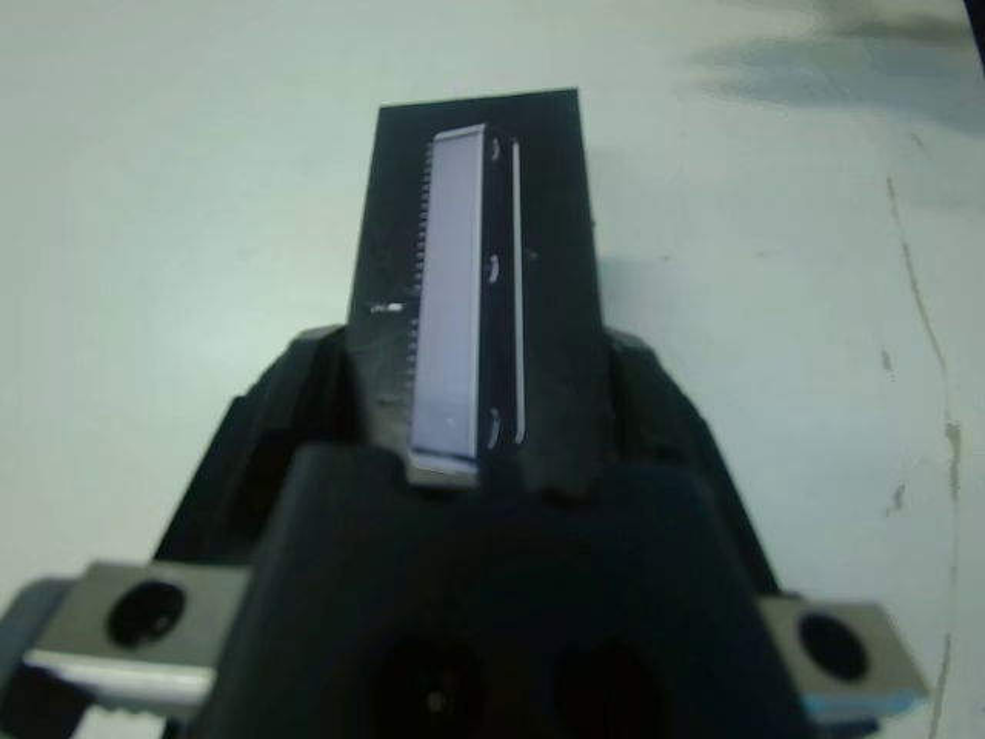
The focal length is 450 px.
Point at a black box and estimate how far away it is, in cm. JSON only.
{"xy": [477, 339], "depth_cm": 9.5}
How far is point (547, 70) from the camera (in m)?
0.215
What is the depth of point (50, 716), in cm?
4.6
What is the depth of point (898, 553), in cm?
15.7
